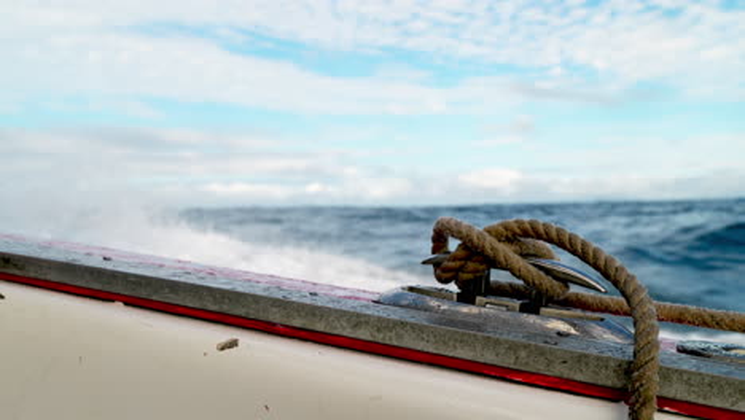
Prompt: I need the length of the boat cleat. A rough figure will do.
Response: Around 27 cm long.

